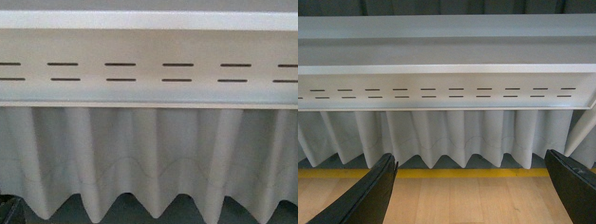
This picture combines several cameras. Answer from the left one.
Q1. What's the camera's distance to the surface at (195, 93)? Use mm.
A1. That's 625 millimetres.

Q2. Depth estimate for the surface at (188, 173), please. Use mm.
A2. Around 815 millimetres.

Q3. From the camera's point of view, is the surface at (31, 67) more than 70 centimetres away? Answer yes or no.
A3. no

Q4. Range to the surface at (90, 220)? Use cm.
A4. That's 84.6 centimetres.

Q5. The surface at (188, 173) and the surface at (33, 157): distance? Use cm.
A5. It comes to 32.4 centimetres.

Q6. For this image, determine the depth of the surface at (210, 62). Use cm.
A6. 59.6 centimetres or so.

